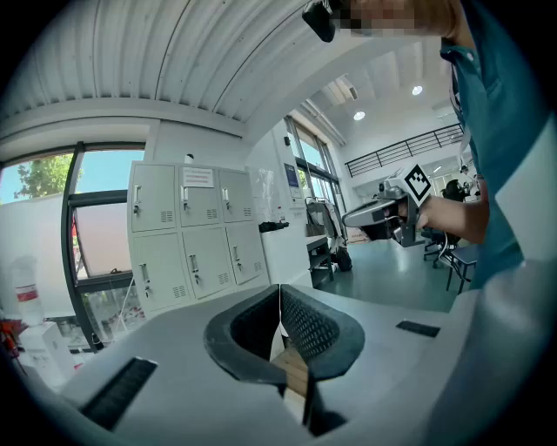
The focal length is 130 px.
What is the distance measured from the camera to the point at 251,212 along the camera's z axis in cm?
112.2

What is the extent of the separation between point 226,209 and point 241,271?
488 millimetres

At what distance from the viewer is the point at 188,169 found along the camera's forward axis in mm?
810

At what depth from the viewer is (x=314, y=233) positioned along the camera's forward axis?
241.1 cm

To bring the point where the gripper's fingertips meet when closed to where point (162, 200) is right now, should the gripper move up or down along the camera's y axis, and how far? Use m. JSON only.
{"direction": "up", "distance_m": 0.178}

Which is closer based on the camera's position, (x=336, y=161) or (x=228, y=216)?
(x=228, y=216)

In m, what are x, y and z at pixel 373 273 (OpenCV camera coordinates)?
(1.589, 0.888, 1.807)

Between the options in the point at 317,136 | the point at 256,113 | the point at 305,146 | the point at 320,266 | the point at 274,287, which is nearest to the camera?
the point at 274,287

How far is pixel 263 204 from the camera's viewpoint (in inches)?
53.77

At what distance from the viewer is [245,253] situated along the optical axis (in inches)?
39.41

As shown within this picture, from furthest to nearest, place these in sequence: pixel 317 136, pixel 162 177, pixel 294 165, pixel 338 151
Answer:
pixel 338 151
pixel 317 136
pixel 294 165
pixel 162 177

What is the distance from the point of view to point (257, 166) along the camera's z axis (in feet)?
6.412

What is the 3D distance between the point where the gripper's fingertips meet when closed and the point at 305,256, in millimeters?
1394

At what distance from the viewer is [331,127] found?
4.947 m

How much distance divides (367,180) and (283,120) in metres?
4.761

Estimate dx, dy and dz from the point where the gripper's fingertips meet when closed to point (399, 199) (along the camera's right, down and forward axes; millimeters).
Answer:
(228, -94, 89)

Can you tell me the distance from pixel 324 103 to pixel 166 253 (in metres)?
6.272

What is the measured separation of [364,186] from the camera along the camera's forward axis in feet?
18.414

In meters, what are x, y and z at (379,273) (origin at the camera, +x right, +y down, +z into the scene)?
(1.654, 0.876, 1.751)

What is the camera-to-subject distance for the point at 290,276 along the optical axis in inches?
47.23

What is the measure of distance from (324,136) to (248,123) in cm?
503.8

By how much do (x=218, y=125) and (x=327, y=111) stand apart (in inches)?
209.08

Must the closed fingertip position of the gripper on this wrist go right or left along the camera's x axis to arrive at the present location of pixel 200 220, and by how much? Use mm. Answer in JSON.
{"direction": "left", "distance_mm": 535}

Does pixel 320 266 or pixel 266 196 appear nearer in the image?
pixel 266 196

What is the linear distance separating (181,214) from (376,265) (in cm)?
296.6

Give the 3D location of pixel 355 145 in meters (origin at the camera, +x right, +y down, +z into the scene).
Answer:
(3.887, -3.752, 5.501)
